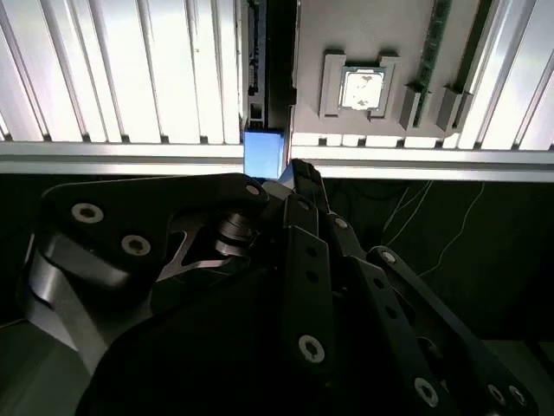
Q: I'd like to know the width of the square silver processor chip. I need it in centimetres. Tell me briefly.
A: Around 4 centimetres across.
